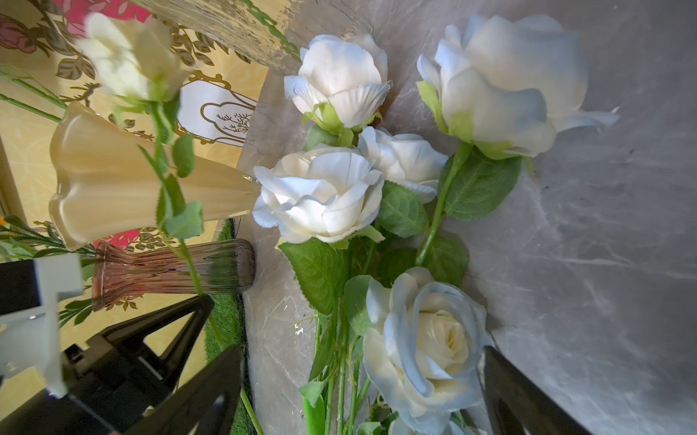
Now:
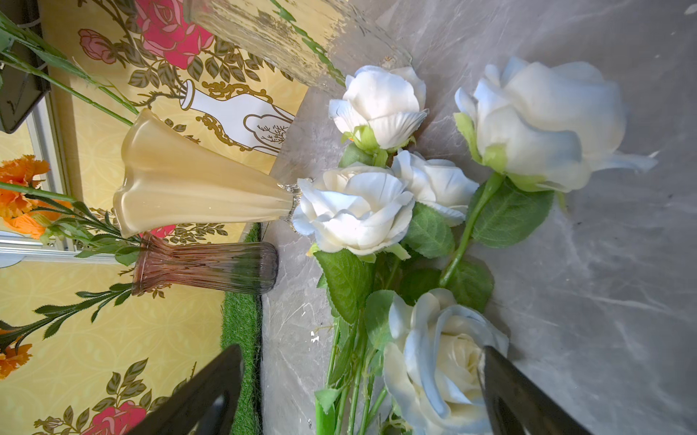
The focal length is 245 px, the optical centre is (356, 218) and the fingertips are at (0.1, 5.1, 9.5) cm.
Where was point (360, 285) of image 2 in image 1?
[335, 274]
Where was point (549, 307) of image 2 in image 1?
[522, 274]
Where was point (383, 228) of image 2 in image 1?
[352, 212]
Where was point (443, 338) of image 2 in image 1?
[421, 316]
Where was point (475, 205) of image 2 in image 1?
[445, 179]
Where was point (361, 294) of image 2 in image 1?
[337, 282]
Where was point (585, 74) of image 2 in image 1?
[546, 26]
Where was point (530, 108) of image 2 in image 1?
[493, 69]
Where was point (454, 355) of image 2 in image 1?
[434, 333]
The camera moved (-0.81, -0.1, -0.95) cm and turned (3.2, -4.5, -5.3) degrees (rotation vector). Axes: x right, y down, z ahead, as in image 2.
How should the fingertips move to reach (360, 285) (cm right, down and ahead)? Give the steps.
Match in image 1: (335, 274)
Lens distortion: small, but non-square pixels can throw off triangulation
Depth by eye: about 18.9 cm
Right of the camera: about 0.3 cm
Down from the camera: about 4.9 cm
From the fingertips = (right, down, depth) - fingertips = (0.3, 4.9, 18.9) - (0.1, 5.1, 9.5) = (0.2, -0.2, 9.4) cm
Would the fingertips close on that exact spot? no
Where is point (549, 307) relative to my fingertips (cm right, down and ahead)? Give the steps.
Match in image 1: (522, 274)
Lens distortion: small
Without the rotation = (522, 274) rotated by (-3.2, 4.5, 5.3) degrees = (548, 310)
Parallax in y = 310 - 307 = 3 px, too small to triangulate
Depth by eye: about 14.4 cm
Right of the camera: about 11.3 cm
Down from the camera: about 4.9 cm
From the fingertips = (right, down, depth) - fingertips = (11.3, 4.9, 14.4) - (0.1, 5.1, 9.5) = (11.2, -0.2, 4.9) cm
Would the fingertips close on that exact spot? no
